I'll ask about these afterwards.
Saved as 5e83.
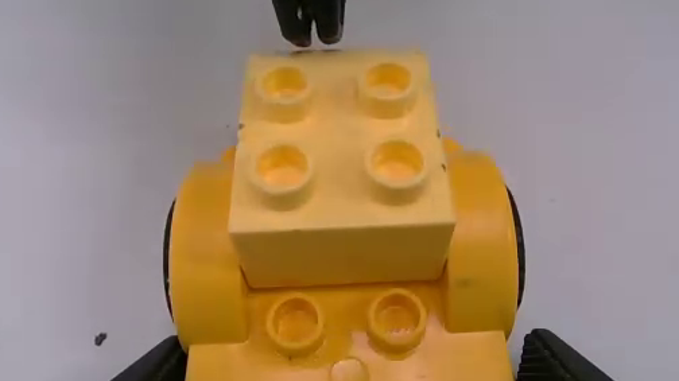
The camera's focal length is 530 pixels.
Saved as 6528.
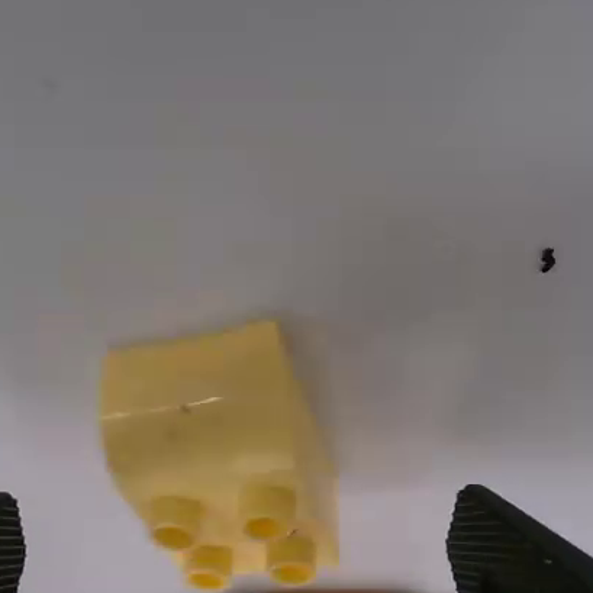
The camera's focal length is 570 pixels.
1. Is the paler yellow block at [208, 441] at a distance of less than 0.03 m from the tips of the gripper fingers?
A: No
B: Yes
B
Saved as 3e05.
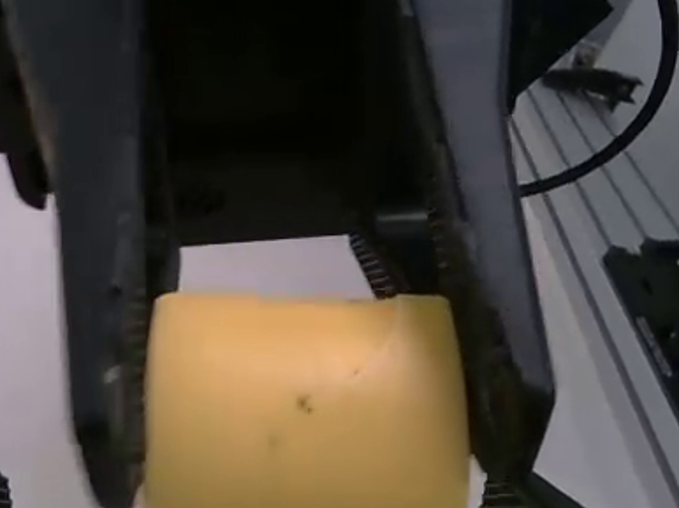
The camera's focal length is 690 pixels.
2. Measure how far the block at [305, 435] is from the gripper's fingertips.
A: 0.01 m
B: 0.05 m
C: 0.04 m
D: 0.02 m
C
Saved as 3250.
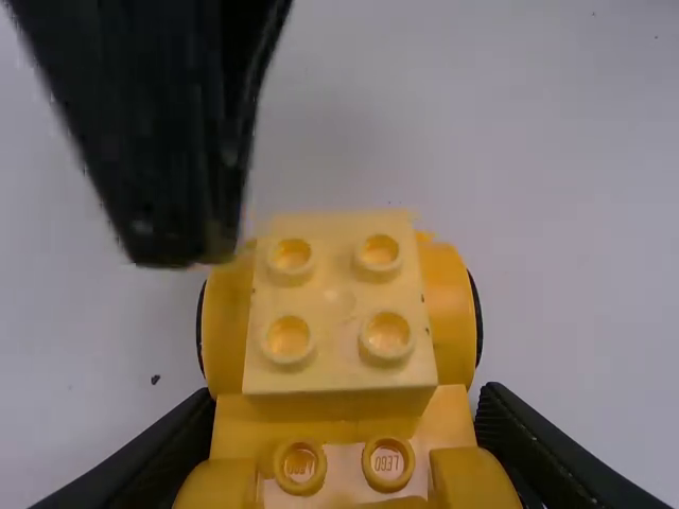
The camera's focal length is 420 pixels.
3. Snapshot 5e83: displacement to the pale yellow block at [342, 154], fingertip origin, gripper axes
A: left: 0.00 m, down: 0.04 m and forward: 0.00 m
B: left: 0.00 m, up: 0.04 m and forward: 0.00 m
B
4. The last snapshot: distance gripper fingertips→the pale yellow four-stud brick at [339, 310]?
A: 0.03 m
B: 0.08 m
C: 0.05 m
A
